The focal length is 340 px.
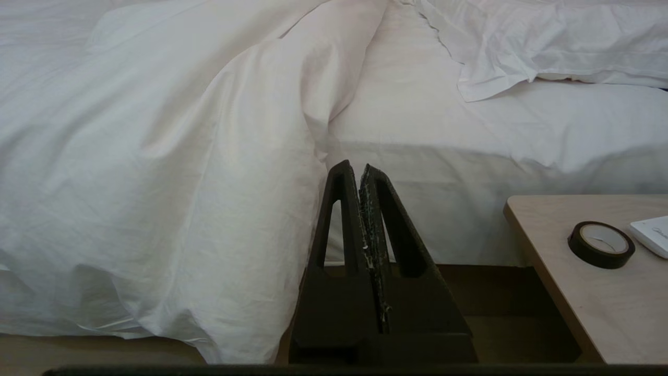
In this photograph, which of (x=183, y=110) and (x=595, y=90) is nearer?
(x=183, y=110)

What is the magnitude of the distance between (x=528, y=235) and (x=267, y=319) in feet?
1.11

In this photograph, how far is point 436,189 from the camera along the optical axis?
1.684ft

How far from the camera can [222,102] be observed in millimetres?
435

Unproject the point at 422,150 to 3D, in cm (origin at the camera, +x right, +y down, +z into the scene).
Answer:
(12.5, -5.9, 48.8)

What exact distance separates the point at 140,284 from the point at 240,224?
0.15 meters

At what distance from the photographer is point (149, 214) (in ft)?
1.28

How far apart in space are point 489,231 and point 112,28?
0.65m

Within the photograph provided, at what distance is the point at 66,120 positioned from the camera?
1.248ft

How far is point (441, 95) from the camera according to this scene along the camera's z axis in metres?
0.55

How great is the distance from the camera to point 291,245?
1.354 ft

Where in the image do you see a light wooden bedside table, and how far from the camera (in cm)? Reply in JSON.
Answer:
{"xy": [553, 271], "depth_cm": 38.2}

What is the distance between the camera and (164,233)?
1.317 feet

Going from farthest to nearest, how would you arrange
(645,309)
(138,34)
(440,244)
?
1. (440,244)
2. (138,34)
3. (645,309)

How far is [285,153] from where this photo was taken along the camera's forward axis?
404 mm

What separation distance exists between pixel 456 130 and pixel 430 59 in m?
0.26

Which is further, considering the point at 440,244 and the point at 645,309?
the point at 440,244

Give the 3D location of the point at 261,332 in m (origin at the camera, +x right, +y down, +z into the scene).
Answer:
(-0.087, 0.163, 0.385)
